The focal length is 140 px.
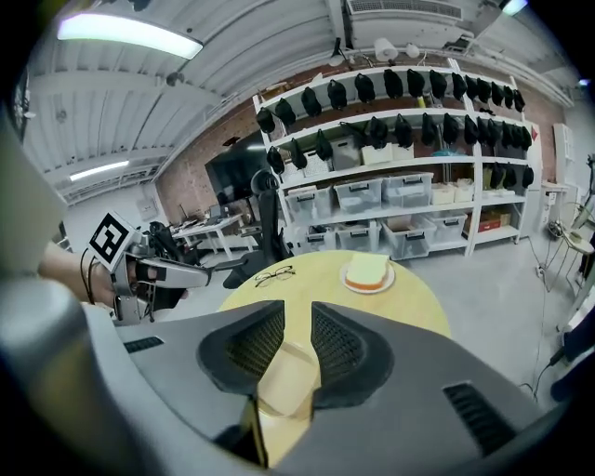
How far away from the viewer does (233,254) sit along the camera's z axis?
2755 mm

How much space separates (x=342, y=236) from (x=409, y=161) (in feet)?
3.004

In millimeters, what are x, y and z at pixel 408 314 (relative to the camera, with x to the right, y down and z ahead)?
(233, 171, 228)

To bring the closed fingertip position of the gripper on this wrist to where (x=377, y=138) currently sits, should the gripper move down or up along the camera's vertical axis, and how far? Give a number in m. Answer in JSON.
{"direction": "up", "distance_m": 0.775}

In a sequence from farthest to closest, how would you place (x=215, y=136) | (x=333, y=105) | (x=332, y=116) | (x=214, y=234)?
(x=214, y=234) → (x=215, y=136) → (x=332, y=116) → (x=333, y=105)

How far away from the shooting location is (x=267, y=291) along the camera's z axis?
1.410ft

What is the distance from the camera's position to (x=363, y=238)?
1.302m

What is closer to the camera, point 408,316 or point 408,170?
point 408,316

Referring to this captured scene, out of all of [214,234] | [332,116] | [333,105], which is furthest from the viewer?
[214,234]

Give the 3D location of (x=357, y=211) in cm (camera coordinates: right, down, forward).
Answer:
(56.5, -21.0, 127.6)

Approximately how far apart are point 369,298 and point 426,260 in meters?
1.322

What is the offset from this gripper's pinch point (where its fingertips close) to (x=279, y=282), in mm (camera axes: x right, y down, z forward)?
(-56, 111, 353)

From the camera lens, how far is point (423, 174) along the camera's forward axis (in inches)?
34.82

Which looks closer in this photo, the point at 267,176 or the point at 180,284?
the point at 180,284

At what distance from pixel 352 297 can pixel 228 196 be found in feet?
7.098

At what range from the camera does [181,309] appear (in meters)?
1.586

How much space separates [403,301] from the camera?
259 millimetres

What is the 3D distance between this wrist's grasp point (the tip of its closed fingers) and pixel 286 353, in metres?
0.223

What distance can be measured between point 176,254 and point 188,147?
2478mm

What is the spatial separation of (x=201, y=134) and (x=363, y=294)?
3.536 metres

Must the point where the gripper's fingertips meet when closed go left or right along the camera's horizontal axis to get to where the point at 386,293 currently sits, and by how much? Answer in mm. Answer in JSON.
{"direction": "right", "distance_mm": 224}

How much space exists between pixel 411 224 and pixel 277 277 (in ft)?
4.683

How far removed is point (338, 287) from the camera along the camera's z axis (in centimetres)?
36.6

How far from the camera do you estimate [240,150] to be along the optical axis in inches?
61.74

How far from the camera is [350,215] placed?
129.8 cm

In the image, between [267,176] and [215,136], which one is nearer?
[267,176]

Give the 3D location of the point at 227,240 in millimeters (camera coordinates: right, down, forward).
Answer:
(-1557, 149, 2916)
